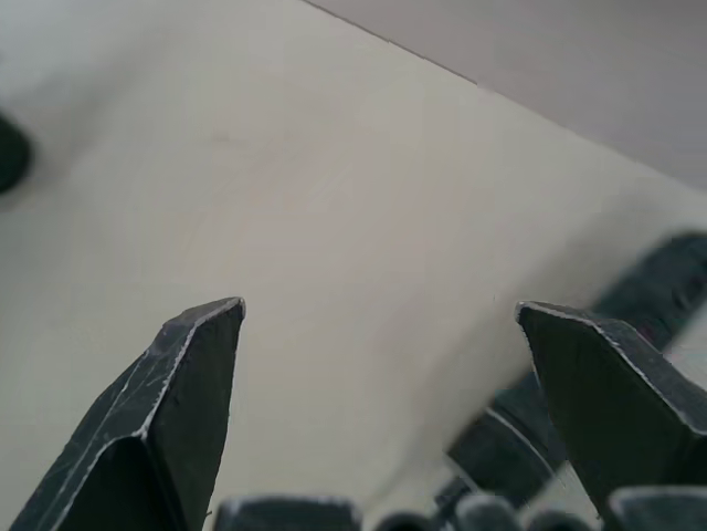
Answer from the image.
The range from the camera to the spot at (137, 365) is 6.7 cm.
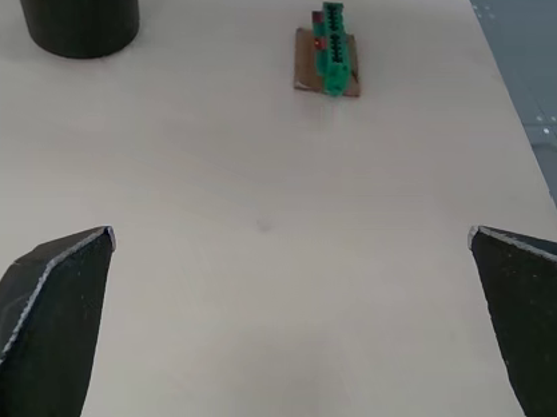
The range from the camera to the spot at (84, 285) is 8.6 cm.
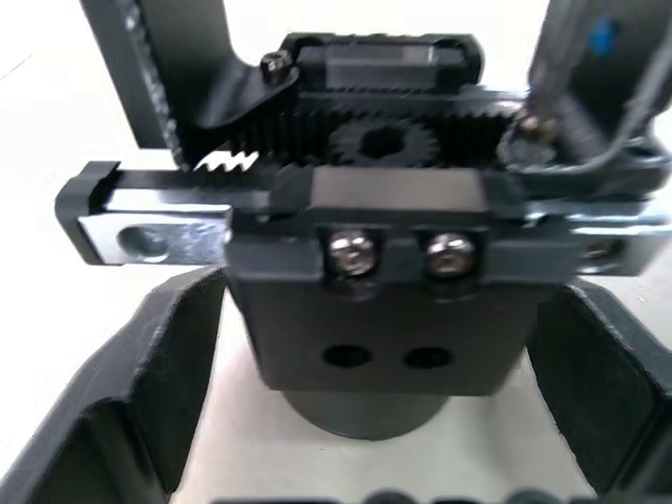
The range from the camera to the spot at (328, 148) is 6.5 cm.
